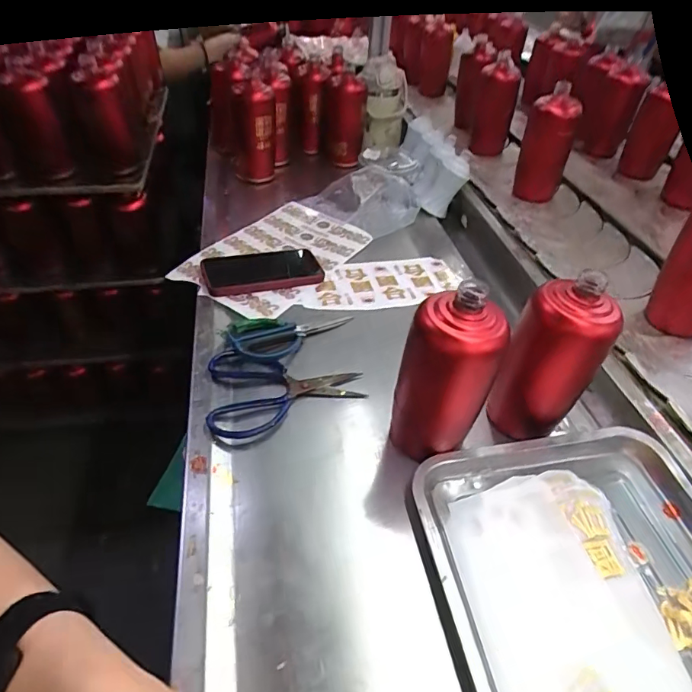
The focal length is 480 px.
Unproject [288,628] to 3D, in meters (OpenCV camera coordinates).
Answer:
(-0.044, 0.215, 0.364)

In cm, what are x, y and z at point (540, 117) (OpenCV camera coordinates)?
(34.7, -40.7, 85.3)

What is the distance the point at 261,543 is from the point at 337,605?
79mm

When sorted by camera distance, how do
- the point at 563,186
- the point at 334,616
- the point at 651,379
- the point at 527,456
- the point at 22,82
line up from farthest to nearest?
1. the point at 563,186
2. the point at 22,82
3. the point at 651,379
4. the point at 527,456
5. the point at 334,616

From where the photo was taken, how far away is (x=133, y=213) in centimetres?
92.4

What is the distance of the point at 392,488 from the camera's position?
47.3 cm

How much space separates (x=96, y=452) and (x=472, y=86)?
1260 millimetres

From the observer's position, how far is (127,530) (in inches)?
46.58

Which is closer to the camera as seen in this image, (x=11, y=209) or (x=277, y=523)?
(x=277, y=523)

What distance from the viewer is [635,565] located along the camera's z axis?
41.1 centimetres

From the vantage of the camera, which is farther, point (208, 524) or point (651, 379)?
point (651, 379)

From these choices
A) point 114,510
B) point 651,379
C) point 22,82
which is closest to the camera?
point 651,379

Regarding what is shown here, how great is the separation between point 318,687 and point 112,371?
3.176ft

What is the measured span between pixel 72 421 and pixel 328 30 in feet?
5.75

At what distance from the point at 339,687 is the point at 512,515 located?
8.05 inches

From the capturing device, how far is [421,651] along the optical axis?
45.2cm

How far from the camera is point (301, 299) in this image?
67.3 centimetres

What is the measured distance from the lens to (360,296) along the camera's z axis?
0.70 m

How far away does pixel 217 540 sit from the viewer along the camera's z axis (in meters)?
0.40

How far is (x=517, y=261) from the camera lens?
789mm

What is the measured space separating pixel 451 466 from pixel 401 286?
333 millimetres

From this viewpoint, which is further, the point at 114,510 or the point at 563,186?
the point at 114,510

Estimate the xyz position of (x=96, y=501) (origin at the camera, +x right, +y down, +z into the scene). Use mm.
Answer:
(-618, 386, 1186)
